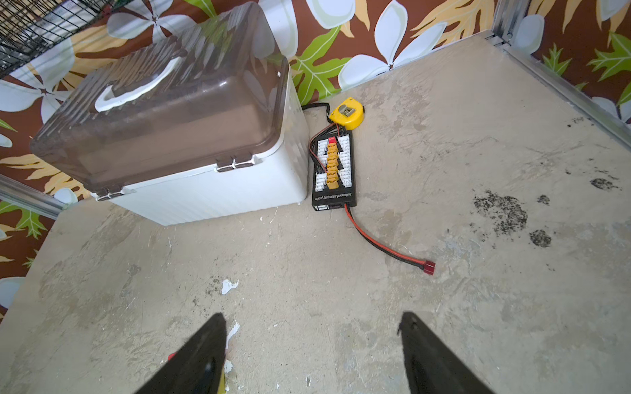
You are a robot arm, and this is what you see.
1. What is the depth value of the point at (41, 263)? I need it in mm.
533
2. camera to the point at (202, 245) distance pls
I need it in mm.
404
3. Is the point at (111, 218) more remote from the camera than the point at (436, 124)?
yes
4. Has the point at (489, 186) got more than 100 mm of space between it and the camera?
yes
